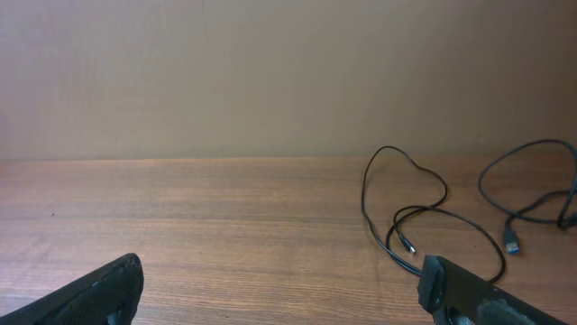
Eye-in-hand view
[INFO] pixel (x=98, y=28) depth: 58 cm.
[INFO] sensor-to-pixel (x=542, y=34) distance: 50 cm.
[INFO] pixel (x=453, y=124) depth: 58 cm.
